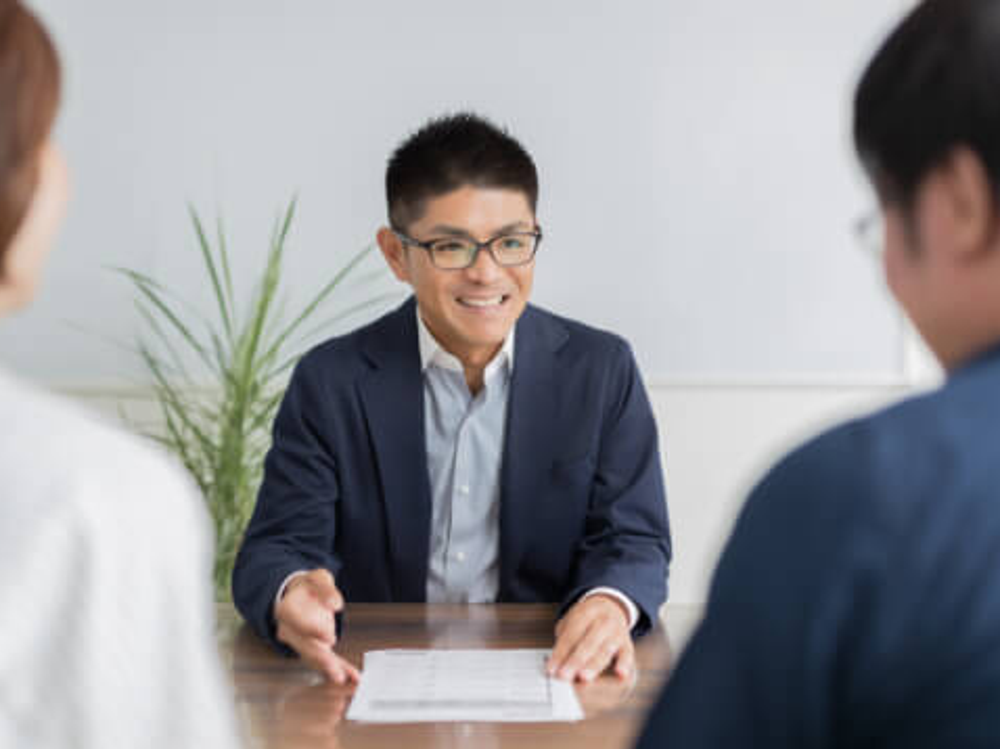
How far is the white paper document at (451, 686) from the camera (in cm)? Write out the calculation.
Opposite edges: (352, 693), (577, 693)
True size ≈ 29.4 cm
Size in pixels = 577 - 352 = 225 px
Focal length ≈ 1130 px
Distance from the camera = focal length * true size / size in pixels = 1130 * 29.4 / 225 = 147.7 cm
